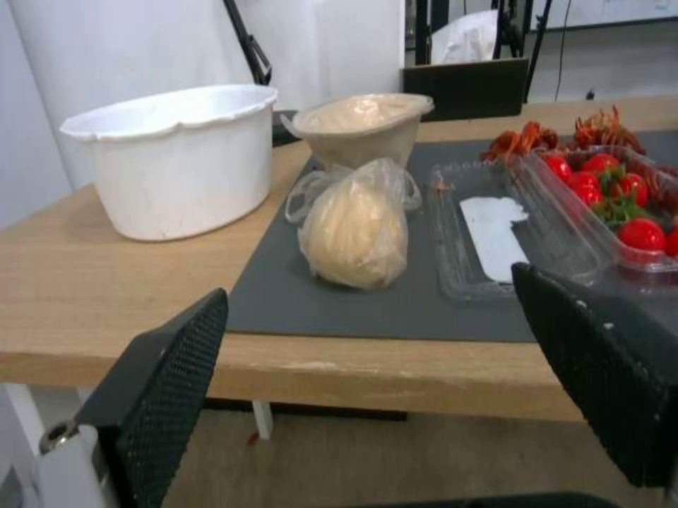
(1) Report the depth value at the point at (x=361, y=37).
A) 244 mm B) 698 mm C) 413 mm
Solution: B
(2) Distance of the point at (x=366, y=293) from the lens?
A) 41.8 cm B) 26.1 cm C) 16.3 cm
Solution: B
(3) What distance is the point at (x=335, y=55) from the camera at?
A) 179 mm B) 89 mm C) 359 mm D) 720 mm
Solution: D
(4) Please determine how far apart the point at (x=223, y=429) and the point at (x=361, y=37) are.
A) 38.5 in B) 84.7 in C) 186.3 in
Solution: A
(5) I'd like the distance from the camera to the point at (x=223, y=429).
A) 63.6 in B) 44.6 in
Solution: B
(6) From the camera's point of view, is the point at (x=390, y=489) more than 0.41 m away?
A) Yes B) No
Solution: A
